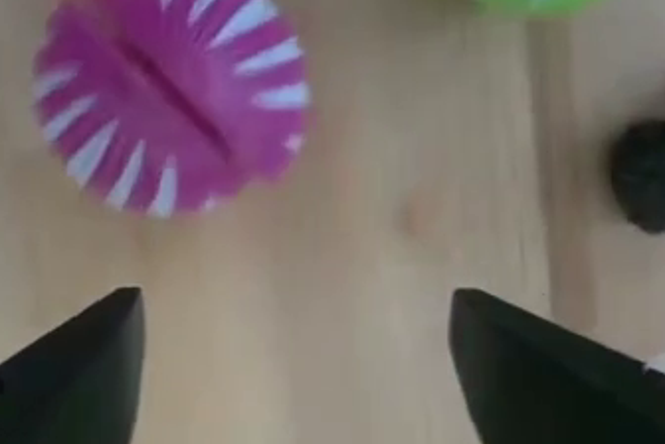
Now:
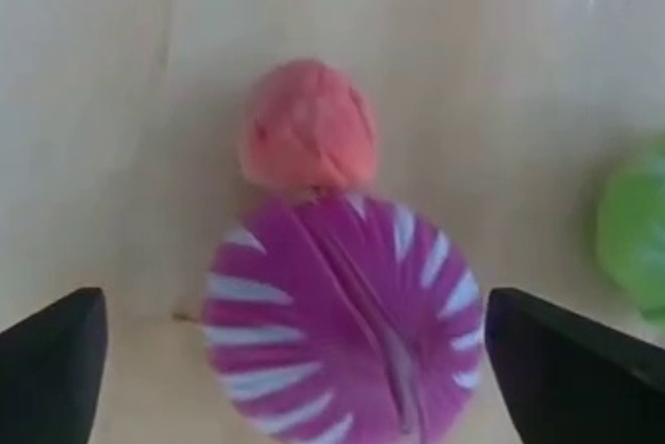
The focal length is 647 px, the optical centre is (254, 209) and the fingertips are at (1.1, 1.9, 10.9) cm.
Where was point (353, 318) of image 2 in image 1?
[123, 70]
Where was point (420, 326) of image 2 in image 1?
[194, 60]
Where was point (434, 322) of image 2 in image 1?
[208, 52]
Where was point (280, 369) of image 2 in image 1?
[94, 139]
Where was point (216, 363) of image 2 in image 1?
[60, 154]
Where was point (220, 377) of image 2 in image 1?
[67, 166]
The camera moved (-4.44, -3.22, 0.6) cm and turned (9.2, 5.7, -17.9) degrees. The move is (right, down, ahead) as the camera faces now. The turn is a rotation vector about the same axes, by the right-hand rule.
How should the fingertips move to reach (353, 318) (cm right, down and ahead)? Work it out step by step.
In image 1: (123, 70)
Lens distortion: small
With the camera's turn undone = (123, 70) rotated by (-9.2, -5.7, 17.9) degrees = (93, 129)
Parallax in x = 93 − 353 = -260 px
Pixels from centre = 93 − 254 = -161 px
Depth = (focal length × move right − pixels from centre × move ahead) ÷ parallax = (647 × (-4.44) − (-161) × 0.6) ÷ (-260) = (-2872.68 − (-96.6)) ÷ (-260) = -2776.08 ÷ (-260) = 10.7 cm
Right of the camera = (x − centre x) × depth ÷ focal length = (353 − 254) × 10.7 ÷ 647 = 1.6 cm
Down from the camera = (y − centre y) × depth ÷ focal length = (318 − 209) × 10.7 ÷ 647 = 1.8 cm
Offset = (right, down, depth) − fingertips = (1.6, 1.8, 10.7) − (1.1, 1.9, 10.9) = (0.5, -0.1, -0.2) cm
Would the fingertips close on that exact spot? yes
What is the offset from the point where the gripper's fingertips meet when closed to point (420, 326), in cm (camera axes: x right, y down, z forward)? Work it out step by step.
In image 1: (194, 60)
Lens distortion: small
With the camera's turn undone = (194, 60) rotated by (-9.2, -5.7, 17.9) degrees = (164, 143)
Parallax in x = 164 − 420 = -256 px
Pixels from centre = 164 − 254 = -90 px
Depth = (focal length × move right − pixels from centre × move ahead) ÷ parallax = (647 × (-4.44) − (-90) × 0.6) ÷ (-256) = (-2872.68 − (-54)) ÷ (-256) = -2818.68 ÷ (-256) = 11.0 cm
Right of the camera = (x − centre x) × depth ÷ focal length = (420 − 254) × 11.0 ÷ 647 = 2.8 cm
Down from the camera = (y − centre y) × depth ÷ focal length = (326 − 209) × 11.0 ÷ 647 = 2.0 cm
Offset = (right, down, depth) − fingertips = (2.8, 2.0, 11.0) − (1.1, 1.9, 10.9) = (1.7, 0.1, 0.1) cm
Would the fingertips close on that exact spot? yes
